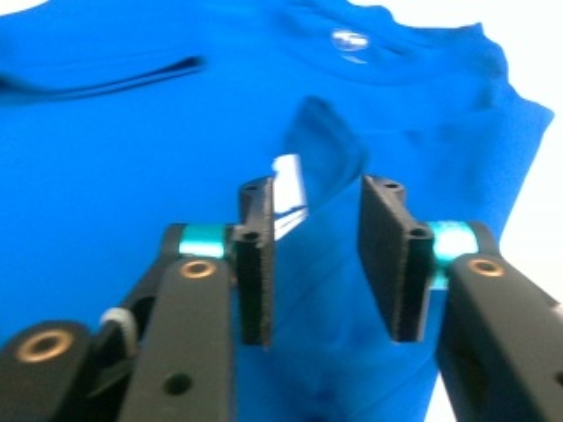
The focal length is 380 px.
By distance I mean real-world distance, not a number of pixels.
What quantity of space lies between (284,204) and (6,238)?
0.376ft

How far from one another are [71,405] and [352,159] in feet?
0.453

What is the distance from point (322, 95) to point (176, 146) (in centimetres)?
7.5

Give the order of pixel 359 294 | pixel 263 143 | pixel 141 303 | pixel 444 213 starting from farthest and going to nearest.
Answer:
pixel 263 143, pixel 444 213, pixel 359 294, pixel 141 303

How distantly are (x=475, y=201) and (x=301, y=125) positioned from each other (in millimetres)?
82

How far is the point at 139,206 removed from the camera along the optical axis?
6.31 inches

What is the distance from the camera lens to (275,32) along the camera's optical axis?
216mm

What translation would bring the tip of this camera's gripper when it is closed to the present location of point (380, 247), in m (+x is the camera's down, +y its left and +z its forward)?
(0.003, -0.017, -0.016)

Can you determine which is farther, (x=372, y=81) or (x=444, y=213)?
(x=372, y=81)

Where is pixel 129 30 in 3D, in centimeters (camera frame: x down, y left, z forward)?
(-10.4, 8.8, 21.9)

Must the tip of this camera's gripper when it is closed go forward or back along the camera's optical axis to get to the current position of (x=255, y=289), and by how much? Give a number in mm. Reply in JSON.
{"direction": "back", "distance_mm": 28}

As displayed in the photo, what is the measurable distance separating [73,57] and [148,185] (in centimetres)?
10.1

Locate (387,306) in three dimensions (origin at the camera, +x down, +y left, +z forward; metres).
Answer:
(0.023, -0.025, 0.091)

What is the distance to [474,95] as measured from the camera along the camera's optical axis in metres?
0.181

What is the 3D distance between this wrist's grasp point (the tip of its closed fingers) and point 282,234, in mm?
33

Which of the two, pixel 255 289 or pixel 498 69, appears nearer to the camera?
pixel 255 289

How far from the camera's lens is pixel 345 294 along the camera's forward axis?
0.406ft

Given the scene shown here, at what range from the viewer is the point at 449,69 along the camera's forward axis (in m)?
0.188

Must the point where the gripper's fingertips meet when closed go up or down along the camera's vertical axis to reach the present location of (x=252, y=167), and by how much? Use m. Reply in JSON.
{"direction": "up", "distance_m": 0.025}

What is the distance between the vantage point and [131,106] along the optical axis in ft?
0.626

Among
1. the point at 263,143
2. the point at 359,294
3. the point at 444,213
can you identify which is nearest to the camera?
the point at 359,294

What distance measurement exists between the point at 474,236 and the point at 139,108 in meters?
0.165

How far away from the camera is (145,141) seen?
0.179 meters

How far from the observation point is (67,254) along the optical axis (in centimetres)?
15.0

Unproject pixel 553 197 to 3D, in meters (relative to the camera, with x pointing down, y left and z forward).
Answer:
(-0.006, -0.114, 0.160)

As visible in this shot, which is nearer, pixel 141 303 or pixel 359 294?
pixel 141 303

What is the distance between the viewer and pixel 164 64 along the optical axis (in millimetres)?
201
